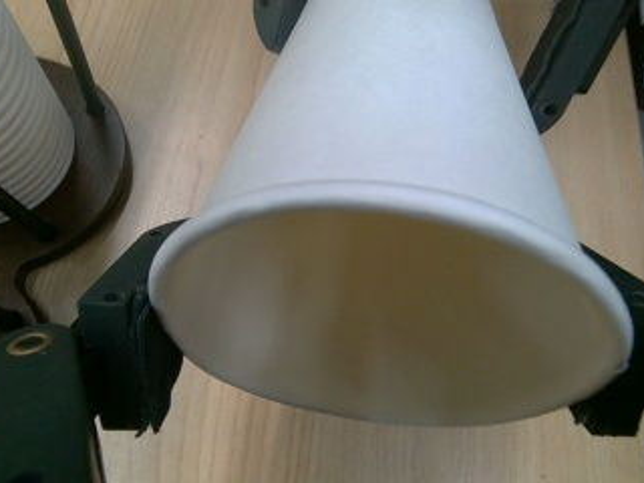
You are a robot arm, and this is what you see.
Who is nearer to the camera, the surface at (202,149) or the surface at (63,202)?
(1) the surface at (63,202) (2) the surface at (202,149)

(1)

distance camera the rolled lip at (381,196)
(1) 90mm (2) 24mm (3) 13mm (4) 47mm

(4)

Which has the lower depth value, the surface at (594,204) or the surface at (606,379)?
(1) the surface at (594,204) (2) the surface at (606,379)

(2)

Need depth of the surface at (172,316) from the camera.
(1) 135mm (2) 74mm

(2)

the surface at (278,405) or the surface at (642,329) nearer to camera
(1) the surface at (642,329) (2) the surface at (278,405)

(1)

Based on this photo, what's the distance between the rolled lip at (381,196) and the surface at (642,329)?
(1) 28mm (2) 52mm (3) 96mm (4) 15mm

(2)

